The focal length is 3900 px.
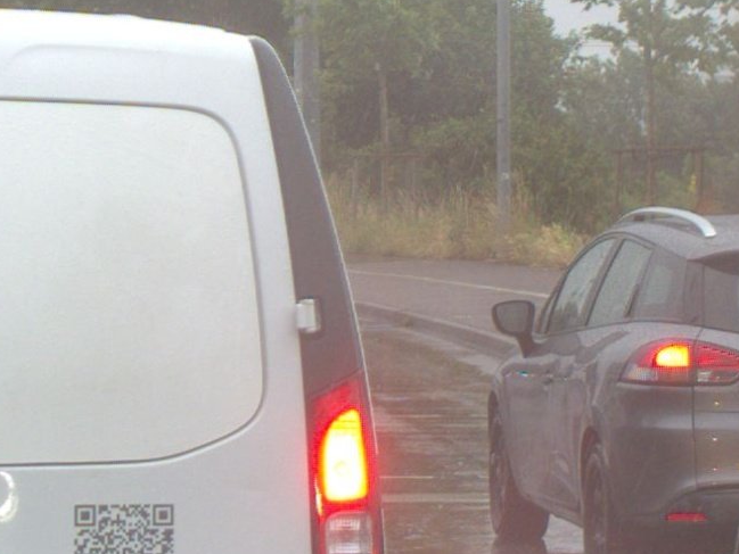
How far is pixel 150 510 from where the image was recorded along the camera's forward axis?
5.78 m

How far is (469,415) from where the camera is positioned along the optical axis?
581 cm

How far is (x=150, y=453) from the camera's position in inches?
227

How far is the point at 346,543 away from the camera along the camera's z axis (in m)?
5.85
